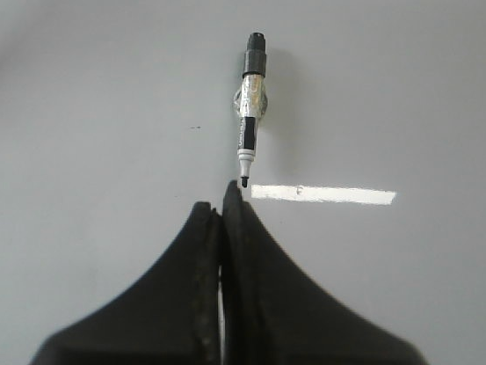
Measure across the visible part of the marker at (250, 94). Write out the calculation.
Physical span ≈ 12.2 cm
Edges: (250, 35), (250, 168)
Span in the image = 168 - 35 = 133 px
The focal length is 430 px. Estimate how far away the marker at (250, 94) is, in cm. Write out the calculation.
Distance from the camera = focal length × physical span / span in the image = 430 × 12.2 / 133 = 39.4 cm
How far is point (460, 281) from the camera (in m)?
0.35
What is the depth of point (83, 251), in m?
0.36
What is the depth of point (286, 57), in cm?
40.1
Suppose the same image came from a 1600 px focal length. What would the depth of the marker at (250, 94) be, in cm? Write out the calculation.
Distance from the camera = focal length × physical span / span in the image = 1600 × 12.2 / 133 = 146.8 cm
